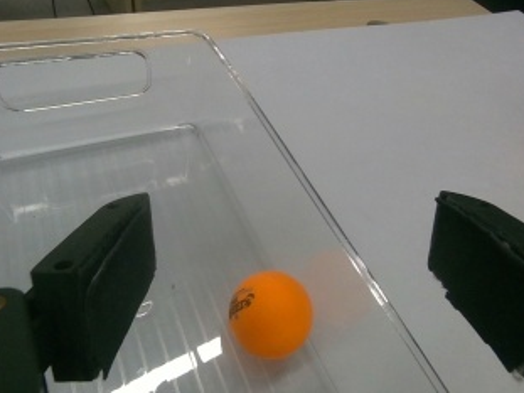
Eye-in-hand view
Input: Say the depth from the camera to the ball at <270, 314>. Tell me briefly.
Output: Looks like 164 mm.
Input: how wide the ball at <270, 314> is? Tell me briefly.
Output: Just about 39 mm.
